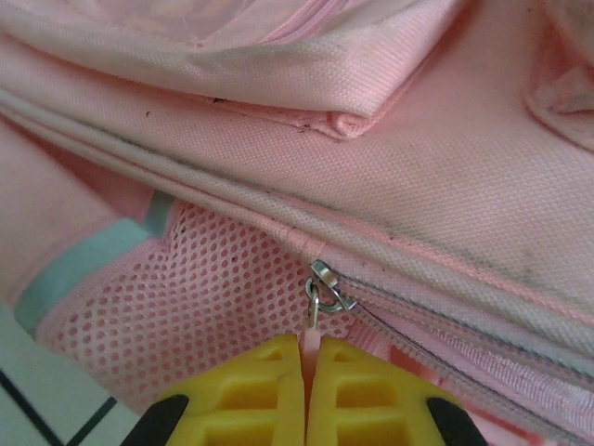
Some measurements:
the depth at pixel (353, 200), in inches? Approx. 3.9 inches.
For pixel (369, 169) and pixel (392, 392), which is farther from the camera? Pixel (369, 169).
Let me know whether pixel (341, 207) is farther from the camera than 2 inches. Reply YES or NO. YES.
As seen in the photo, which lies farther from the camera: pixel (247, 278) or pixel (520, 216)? Pixel (247, 278).
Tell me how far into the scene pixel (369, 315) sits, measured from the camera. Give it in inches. Approx. 4.0 inches.
